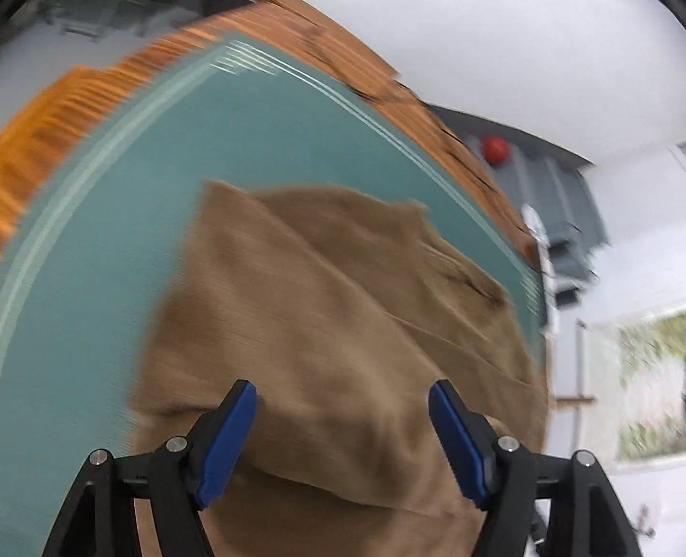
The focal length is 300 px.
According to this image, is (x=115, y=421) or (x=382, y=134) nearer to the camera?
(x=115, y=421)

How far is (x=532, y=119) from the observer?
4.553ft

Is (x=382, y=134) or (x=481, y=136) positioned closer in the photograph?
(x=382, y=134)

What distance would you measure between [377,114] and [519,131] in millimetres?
1718

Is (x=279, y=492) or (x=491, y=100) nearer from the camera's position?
(x=279, y=492)

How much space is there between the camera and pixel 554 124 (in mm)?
1340

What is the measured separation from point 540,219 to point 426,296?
1.597 m

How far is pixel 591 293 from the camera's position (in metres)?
1.169

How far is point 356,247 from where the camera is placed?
26.1 centimetres

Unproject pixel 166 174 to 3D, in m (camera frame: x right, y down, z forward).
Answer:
(-0.145, -0.090, 0.203)

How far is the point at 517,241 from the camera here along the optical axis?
58.0cm

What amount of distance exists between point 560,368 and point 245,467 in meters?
1.559

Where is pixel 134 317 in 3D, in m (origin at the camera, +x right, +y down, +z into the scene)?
(-0.140, 0.022, 0.162)

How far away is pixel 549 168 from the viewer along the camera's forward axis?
1536 mm

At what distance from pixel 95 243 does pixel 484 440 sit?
0.818 ft

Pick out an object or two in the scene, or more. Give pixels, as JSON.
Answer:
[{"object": "sweater", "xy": [329, 325]}]

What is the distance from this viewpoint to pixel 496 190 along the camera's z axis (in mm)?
598

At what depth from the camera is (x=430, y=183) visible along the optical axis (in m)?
0.411
